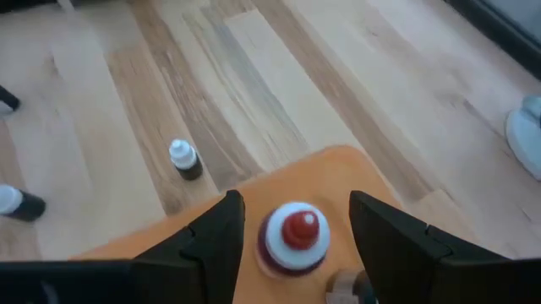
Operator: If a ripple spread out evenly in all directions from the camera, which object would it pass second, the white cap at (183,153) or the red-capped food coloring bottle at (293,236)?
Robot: The white cap
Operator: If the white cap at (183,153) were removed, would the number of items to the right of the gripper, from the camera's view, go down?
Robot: No
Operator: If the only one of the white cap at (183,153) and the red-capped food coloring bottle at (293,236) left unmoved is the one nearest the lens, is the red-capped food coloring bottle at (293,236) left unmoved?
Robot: Yes
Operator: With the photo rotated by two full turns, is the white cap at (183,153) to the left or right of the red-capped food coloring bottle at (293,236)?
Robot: Left
